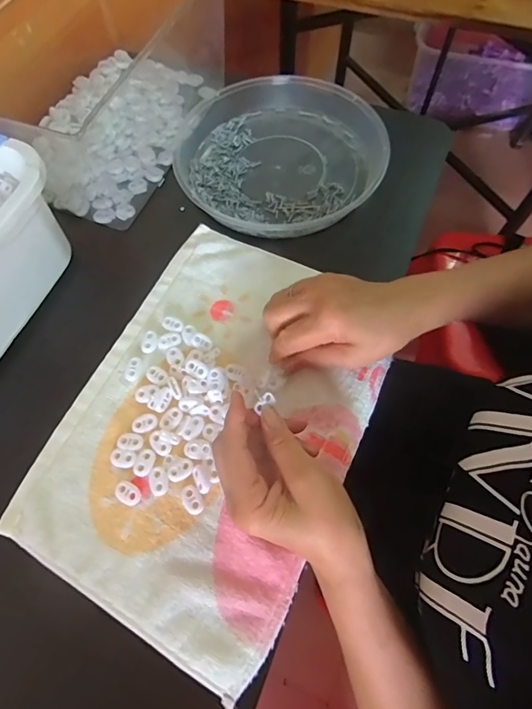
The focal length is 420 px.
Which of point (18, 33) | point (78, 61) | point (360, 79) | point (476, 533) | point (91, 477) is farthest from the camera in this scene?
point (360, 79)

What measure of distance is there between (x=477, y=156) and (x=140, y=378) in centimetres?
175.0

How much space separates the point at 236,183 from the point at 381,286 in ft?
0.74

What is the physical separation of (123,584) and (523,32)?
87.5 cm

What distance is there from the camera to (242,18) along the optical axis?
121.3cm

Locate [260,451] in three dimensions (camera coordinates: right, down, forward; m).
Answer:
(-0.006, 0.073, 0.328)

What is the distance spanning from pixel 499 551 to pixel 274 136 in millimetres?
471

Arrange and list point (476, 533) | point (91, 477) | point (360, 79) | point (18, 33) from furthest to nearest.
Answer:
point (360, 79), point (18, 33), point (91, 477), point (476, 533)

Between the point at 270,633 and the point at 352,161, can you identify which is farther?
the point at 352,161

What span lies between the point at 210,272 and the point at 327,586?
0.943ft

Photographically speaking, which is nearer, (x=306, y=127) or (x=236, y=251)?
(x=236, y=251)

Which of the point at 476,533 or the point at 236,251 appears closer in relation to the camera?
the point at 476,533

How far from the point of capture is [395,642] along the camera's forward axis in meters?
0.31

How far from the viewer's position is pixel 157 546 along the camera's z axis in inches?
13.03

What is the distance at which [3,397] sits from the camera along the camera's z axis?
1.341 ft

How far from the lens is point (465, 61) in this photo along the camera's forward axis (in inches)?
54.25

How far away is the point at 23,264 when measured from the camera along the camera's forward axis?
37.2 centimetres

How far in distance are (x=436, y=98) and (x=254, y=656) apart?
1902 mm

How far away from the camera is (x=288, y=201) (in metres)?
0.46

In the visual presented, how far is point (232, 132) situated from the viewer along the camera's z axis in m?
0.50

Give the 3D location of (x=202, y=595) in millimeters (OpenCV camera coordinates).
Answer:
(-49, 174, 319)

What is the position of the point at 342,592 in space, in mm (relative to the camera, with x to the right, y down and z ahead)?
(49, 158, 300)

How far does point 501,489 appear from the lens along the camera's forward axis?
290 mm
